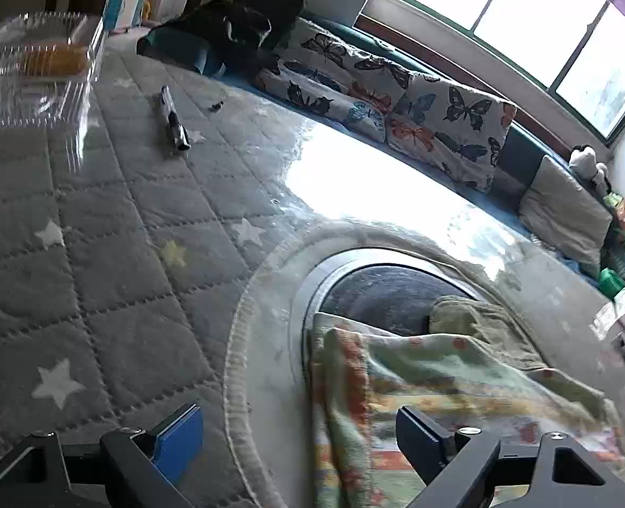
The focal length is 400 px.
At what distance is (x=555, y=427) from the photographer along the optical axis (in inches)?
9.14

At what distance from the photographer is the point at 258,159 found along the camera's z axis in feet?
1.187

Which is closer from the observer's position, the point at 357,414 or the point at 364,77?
the point at 357,414

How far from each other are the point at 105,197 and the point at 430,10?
2.690 metres

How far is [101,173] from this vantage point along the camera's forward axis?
0.855 ft

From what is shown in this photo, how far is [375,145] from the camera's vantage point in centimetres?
157.1

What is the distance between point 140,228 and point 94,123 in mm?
152

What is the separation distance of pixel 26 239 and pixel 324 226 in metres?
0.220

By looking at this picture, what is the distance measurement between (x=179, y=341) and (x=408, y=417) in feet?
0.396

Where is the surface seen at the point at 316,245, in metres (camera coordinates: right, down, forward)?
(0.003, -0.006, 0.297)

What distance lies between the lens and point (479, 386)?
0.230 meters

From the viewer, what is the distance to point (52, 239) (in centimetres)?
19.9

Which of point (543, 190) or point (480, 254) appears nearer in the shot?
point (480, 254)

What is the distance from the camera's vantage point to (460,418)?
205 millimetres

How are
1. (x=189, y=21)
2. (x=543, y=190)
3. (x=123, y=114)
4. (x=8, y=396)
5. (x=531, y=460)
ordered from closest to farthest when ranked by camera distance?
(x=531, y=460) → (x=8, y=396) → (x=123, y=114) → (x=189, y=21) → (x=543, y=190)

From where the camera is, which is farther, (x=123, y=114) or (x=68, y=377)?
(x=123, y=114)

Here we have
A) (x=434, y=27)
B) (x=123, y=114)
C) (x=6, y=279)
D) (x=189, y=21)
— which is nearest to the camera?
(x=6, y=279)

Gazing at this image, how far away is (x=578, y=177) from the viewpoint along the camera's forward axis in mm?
1877

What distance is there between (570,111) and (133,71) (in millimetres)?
2982

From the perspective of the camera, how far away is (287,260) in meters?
0.271

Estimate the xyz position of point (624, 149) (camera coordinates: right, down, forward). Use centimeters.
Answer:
(232.8, -90.2, 224.5)

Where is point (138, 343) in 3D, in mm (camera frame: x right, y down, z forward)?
(-85, 42, 177)

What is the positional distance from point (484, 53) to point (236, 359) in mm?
2696
